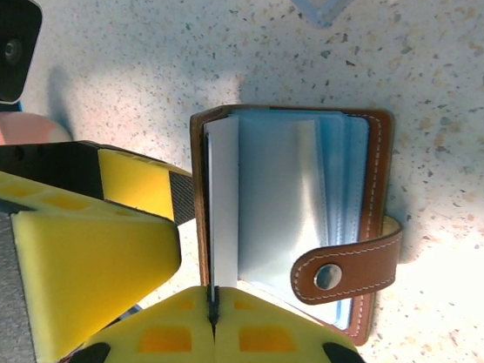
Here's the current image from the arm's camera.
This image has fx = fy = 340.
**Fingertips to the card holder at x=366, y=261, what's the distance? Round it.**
6 centimeters

